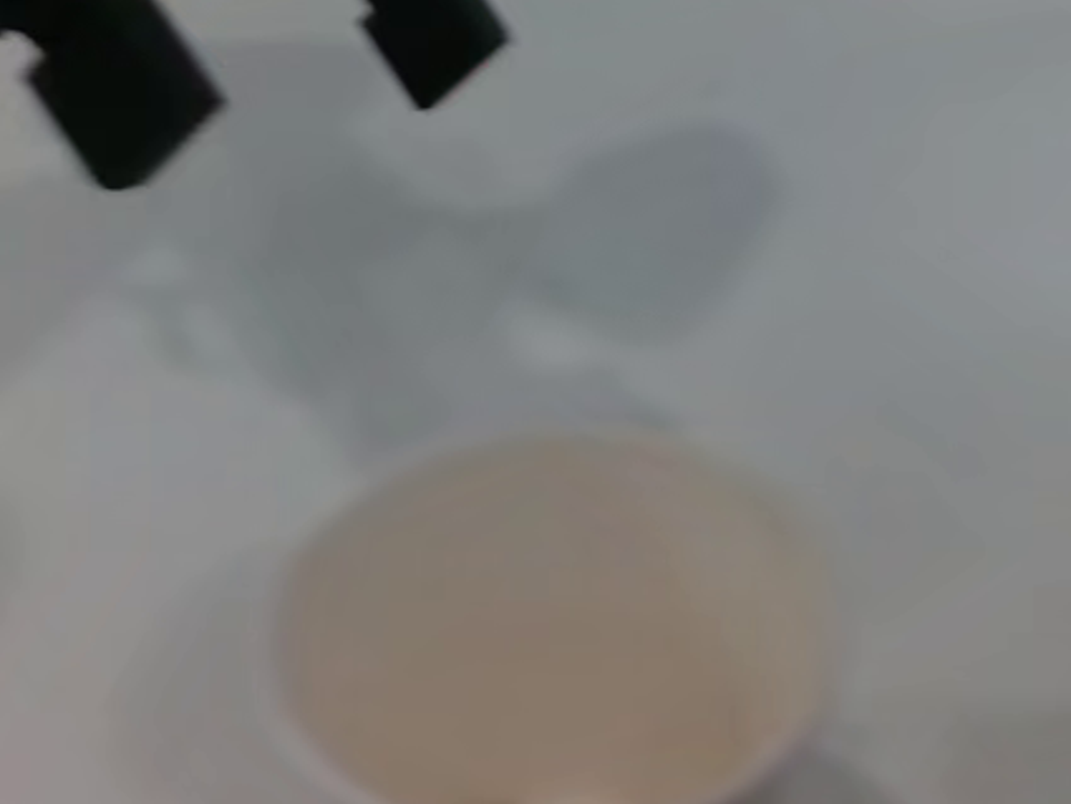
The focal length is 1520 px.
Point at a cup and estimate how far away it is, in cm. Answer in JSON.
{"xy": [540, 659], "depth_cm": 25.0}
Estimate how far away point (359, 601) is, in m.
0.225
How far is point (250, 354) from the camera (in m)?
0.386
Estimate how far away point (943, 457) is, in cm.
34.4
